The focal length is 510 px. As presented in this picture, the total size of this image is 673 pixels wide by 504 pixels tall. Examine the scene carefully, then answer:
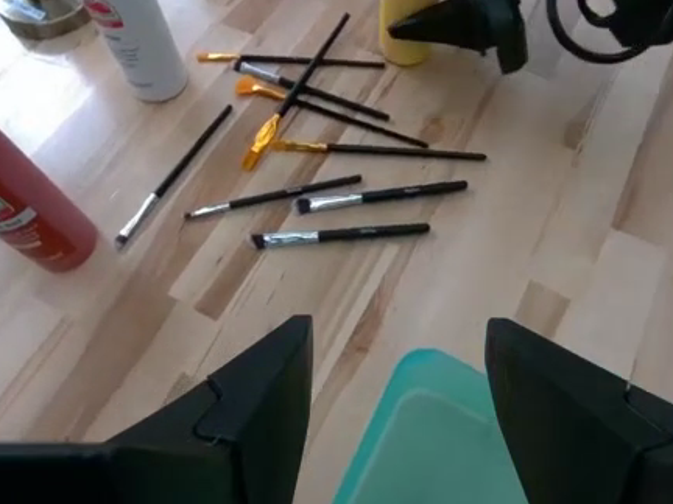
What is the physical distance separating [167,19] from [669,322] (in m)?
0.505

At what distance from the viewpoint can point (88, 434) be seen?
32.9 centimetres

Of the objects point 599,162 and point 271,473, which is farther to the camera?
point 599,162

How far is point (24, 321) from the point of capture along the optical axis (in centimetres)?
36.6

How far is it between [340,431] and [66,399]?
185mm

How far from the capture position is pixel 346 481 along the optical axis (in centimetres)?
31.0

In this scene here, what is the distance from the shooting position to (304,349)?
0.092m

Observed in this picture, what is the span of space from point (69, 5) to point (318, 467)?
473 millimetres

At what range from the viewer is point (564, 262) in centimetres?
36.4

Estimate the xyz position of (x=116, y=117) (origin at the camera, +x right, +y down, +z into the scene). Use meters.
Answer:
(-0.191, -0.117, 0.442)

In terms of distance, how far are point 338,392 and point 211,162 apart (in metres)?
0.214

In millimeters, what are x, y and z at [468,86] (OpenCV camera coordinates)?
(116, -146, 439)

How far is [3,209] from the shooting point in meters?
0.303

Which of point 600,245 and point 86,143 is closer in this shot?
point 600,245

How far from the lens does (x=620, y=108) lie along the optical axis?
42.1 centimetres

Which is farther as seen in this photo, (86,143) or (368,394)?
(86,143)

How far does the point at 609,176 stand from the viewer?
39.3 cm

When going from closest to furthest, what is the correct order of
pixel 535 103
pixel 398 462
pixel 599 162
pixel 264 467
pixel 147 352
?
pixel 264 467 < pixel 398 462 < pixel 147 352 < pixel 599 162 < pixel 535 103

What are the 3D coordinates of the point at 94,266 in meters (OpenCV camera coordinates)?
(-0.181, 0.011, 0.381)

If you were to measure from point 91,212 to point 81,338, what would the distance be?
0.339ft

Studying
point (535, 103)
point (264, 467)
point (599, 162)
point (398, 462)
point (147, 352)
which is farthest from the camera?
point (535, 103)

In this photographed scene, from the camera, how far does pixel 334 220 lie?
0.388m

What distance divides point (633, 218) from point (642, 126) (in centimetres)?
9.2
